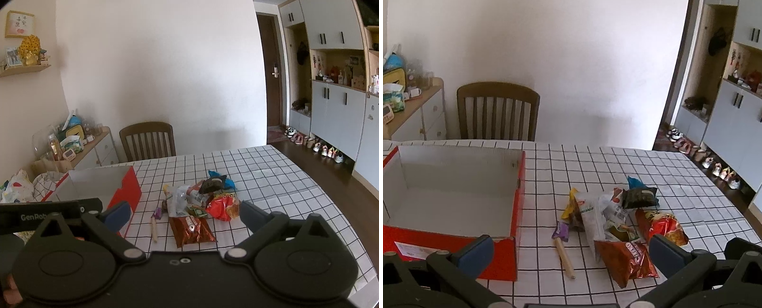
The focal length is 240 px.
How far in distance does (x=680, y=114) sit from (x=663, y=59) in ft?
6.257

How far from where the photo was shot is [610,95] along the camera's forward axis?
4.187 feet

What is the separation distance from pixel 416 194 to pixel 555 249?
30.9 centimetres

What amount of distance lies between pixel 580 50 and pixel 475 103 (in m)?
0.584

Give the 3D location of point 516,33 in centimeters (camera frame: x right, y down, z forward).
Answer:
(-26.2, -58.0, 103.3)

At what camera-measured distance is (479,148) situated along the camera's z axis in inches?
16.34

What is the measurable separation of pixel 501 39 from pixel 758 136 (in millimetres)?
2114

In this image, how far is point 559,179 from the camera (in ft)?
1.772

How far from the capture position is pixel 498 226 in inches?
15.34

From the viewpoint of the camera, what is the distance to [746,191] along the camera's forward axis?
1876 mm

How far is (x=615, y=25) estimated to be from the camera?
1.081m

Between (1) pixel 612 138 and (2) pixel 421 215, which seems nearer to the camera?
(2) pixel 421 215

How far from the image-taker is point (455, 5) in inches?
35.16

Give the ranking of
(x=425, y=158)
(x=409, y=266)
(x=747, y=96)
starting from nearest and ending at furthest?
1. (x=409, y=266)
2. (x=425, y=158)
3. (x=747, y=96)

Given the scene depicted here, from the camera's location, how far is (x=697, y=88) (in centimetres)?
278.4

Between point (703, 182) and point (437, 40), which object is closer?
point (703, 182)

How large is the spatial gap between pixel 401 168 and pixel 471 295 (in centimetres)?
46.5

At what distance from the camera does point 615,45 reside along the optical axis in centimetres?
113.6

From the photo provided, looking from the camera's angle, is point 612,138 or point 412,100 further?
point 612,138

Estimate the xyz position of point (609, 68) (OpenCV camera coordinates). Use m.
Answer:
(0.189, -0.447, 1.196)

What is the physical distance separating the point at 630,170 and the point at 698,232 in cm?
24.0

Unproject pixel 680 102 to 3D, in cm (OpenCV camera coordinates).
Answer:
(140.0, -69.6, 289.4)

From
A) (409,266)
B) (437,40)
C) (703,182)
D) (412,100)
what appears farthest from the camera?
(437,40)
